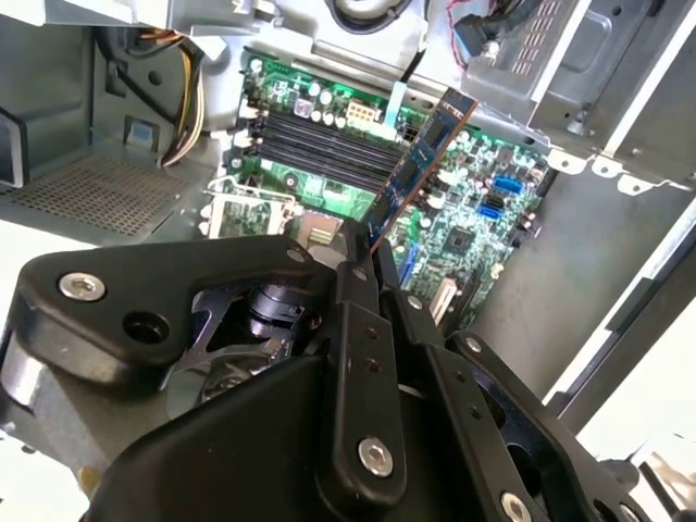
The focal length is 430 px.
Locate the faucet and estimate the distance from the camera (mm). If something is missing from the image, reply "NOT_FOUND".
NOT_FOUND
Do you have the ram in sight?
yep
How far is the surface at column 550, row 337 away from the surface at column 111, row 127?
about 358 millimeters
